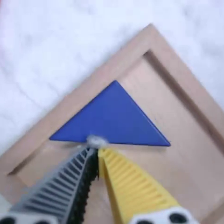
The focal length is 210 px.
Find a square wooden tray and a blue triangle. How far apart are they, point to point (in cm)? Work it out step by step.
Square wooden tray: pixel (180, 62), depth ≈ 11.6 cm
Blue triangle: pixel (111, 116), depth ≈ 11.5 cm
Difference in the image plane ≈ 4.8 cm
Depth difference = 11.6 - 11.5 = 0.1 cm
Straight-line distance = sqrt(difference in the image plane^2 + depth difference^2) = sqrt(4.8^2 + 0.1^2) = 4.8 cm
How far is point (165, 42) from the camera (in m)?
0.113
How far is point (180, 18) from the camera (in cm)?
12.0
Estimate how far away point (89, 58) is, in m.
0.118
